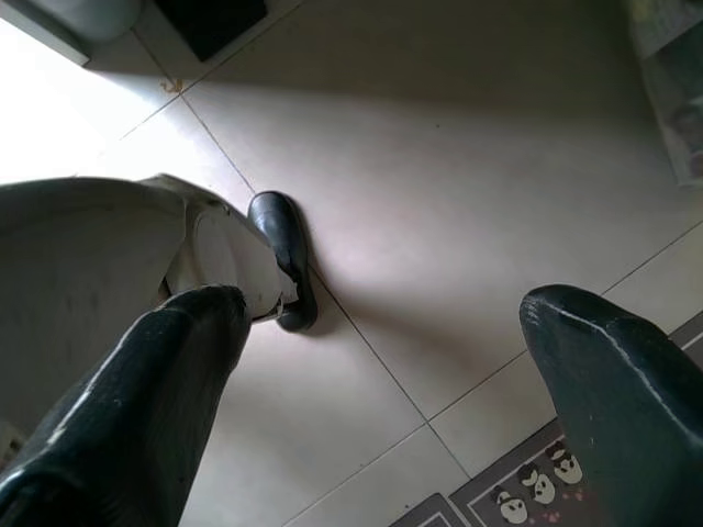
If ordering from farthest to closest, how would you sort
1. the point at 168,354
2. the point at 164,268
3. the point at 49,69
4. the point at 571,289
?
1. the point at 49,69
2. the point at 164,268
3. the point at 571,289
4. the point at 168,354

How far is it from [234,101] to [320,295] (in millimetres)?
300

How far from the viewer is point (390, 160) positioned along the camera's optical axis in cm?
63.5

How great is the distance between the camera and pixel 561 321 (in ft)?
0.269

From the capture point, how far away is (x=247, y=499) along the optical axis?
2.212 ft

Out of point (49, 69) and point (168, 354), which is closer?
point (168, 354)

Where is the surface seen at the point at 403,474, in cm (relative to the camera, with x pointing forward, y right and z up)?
(67.6, 8.1, -32.9)

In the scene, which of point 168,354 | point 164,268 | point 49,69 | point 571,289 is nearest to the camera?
point 168,354

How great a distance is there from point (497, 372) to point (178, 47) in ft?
2.141

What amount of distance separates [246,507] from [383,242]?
454 millimetres

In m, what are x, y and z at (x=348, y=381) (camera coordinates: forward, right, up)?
(0.661, -0.002, -0.182)

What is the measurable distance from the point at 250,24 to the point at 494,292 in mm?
511

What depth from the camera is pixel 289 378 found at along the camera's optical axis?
2.156ft

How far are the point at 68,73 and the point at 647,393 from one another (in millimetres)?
755

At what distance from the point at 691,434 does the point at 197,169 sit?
65.0cm

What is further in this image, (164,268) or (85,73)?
(85,73)

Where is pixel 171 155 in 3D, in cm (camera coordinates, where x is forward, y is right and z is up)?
(63.0, -25.3, 14.6)

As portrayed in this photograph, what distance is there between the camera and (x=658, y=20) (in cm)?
61.7

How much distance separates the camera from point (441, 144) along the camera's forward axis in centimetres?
63.5

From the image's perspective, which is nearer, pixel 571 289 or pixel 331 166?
pixel 571 289

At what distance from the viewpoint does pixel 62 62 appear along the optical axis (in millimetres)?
615

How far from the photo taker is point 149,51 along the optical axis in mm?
614

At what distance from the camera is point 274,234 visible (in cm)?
61.3
